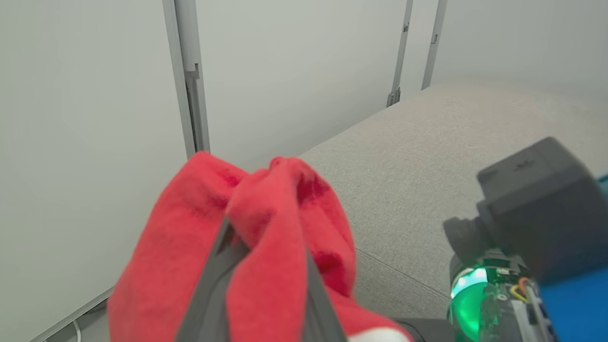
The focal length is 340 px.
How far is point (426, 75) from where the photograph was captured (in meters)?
1.50

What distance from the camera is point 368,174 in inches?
22.64

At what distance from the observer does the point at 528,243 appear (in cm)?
10.0

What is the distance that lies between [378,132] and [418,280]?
1.306ft

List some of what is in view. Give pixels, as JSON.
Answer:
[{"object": "red cloth", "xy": [267, 265]}]

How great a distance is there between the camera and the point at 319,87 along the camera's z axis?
110.8 centimetres

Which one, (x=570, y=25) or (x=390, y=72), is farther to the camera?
(x=390, y=72)

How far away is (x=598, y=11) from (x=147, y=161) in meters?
1.35

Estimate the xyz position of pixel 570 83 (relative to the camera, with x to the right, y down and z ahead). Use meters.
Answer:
(0.874, -0.287, 1.173)

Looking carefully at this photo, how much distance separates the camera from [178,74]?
0.69m

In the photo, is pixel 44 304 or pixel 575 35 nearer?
pixel 44 304

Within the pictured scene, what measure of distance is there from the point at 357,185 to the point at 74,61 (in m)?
0.51

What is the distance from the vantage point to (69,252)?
1.921 feet

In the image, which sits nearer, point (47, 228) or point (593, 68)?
point (47, 228)

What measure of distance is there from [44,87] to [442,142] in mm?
707

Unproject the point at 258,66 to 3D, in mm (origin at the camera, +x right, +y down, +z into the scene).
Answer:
(-116, -269, 863)

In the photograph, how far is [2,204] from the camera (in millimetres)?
472

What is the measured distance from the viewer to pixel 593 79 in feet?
3.70
